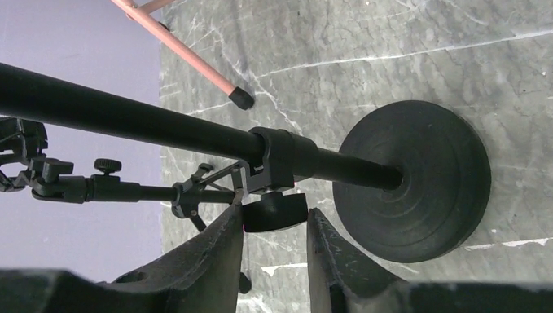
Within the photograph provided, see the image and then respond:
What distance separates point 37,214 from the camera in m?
0.51

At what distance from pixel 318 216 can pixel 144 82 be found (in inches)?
24.12

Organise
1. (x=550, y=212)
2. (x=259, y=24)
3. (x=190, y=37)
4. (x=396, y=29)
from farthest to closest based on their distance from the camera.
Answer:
(x=190, y=37) > (x=259, y=24) > (x=396, y=29) > (x=550, y=212)

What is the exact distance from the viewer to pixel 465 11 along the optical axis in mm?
237

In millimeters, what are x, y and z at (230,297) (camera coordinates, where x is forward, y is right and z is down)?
(97, -13, 40)

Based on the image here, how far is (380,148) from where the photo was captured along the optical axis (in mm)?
258

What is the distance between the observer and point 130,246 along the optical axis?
22.29 inches

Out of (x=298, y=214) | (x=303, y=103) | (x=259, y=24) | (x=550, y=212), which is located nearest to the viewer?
(x=298, y=214)

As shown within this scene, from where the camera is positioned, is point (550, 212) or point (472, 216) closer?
point (550, 212)

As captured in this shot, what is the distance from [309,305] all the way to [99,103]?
275 mm

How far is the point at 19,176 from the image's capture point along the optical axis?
12.16 inches

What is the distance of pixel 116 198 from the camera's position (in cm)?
31.6

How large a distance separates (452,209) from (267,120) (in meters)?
0.23

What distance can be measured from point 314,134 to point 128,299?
302 millimetres

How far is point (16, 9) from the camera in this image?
1.864 ft

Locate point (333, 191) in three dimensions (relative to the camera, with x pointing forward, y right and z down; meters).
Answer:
(0.287, 0.047, 0.029)

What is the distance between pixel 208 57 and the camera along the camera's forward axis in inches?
20.85

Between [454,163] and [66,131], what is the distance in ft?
1.83

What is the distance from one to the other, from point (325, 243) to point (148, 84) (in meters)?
0.64

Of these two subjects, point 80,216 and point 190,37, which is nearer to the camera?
point 80,216

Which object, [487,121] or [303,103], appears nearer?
[487,121]

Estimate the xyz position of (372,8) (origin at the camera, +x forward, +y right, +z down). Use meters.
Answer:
(0.300, 0.082, -0.125)

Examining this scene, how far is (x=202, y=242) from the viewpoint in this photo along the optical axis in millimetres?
100
